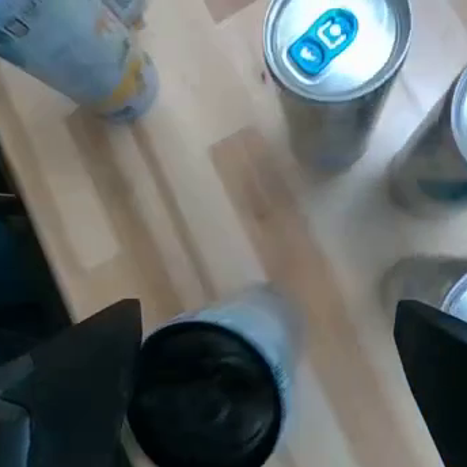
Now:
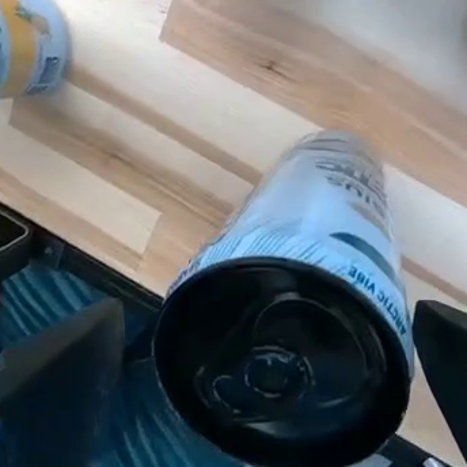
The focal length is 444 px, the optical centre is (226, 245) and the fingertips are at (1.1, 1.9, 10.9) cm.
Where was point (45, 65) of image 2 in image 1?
[123, 108]
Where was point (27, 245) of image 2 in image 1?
[4, 203]
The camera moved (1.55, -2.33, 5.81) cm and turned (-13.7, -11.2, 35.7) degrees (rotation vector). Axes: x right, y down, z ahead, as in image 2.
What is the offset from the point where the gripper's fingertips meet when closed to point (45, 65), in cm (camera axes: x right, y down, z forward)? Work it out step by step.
Match in image 1: (123, 108)
Lens distortion: small
Without the rotation = (123, 108) rotated by (13.7, 11.2, -35.7) degrees = (106, 64)
Disparity in x = 106 - 45 = 61 px
Pixels from centre = 106 - 226 = -120 px
Depth = (focal length · move right - pixels from centre · move ahead) / disparity = (444 · 1.55 - (-120) · 5.81) / 61 = (688.2 - (-697.2)) / 61 = 1385.4 / 61 = 22.7 cm
Right of the camera ≈ -9.3 cm
Down from the camera ≈ -9.3 cm
Offset = (right, down, depth) - fingertips = (-9.3, -9.3, 22.7) - (1.1, 1.9, 10.9) = (-10.4, -11.2, 11.8) cm
Between the fingers? no
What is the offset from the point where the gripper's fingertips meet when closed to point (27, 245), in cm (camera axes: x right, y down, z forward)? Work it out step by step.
Match in image 1: (4, 203)
Lens distortion: small
Without the rotation = (4, 203) rotated by (13.7, 11.2, -35.7) degrees = (82, 213)
Disparity in x = 82 - 27 = 55 px
Pixels from centre = 82 - 226 = -144 px
Depth = (focal length · move right - pixels from centre · move ahead) / disparity = (444 · 1.55 - (-144) · 5.81) / 55 = (688.2 - (-836.64)) / 55 = 1524.84 / 55 = 27.7 cm
Right of the camera = (x - centre x) · depth / focal length = (27 - 226) · 27.7 / 444 = -12.4 cm
Down from the camera = (y - centre y) · depth / focal length = (245 - 245) · 27.7 / 444 = 0.0 cm
Offset = (right, down, depth) - fingertips = (-12.4, 0.0, 27.7) - (1.1, 1.9, 10.9) = (-13.5, -1.9, 16.8) cm
Between the fingers? no
